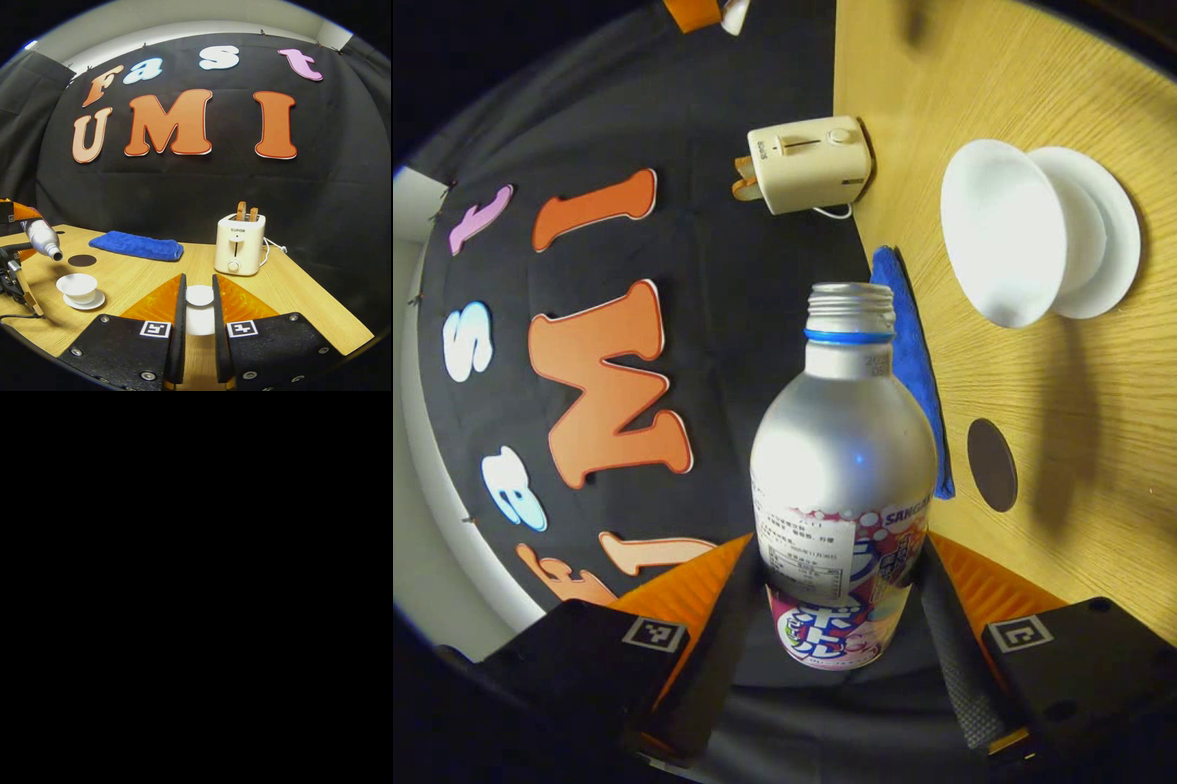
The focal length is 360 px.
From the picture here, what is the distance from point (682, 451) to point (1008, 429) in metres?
0.35

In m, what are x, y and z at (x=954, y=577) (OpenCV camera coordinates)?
(0.054, 0.070, 0.090)

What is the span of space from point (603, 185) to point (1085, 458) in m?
0.66

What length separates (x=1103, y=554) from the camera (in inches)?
3.41

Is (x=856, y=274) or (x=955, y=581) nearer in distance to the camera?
(x=955, y=581)

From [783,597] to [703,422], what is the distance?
315 mm

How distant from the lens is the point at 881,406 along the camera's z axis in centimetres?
9.0

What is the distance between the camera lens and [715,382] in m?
0.40

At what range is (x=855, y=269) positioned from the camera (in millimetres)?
411

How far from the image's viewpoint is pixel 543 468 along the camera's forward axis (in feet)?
1.43

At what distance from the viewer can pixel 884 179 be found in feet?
0.85

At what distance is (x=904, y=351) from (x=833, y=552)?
0.25 meters

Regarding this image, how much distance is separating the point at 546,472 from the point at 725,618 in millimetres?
508

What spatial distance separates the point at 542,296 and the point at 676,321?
0.825ft

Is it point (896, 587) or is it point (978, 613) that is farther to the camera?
point (896, 587)

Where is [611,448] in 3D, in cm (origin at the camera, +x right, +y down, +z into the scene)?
(-22.8, 8.0, 40.9)

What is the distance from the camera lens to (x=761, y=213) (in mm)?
411

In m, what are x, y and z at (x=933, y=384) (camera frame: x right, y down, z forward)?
(0.126, -0.008, 0.278)

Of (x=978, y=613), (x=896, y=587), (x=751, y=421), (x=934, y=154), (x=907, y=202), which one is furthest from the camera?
(x=751, y=421)

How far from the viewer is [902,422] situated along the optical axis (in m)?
0.09

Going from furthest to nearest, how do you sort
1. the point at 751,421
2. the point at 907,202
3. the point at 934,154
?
the point at 751,421
the point at 907,202
the point at 934,154

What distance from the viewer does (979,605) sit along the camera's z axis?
0.07m

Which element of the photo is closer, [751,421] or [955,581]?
[955,581]
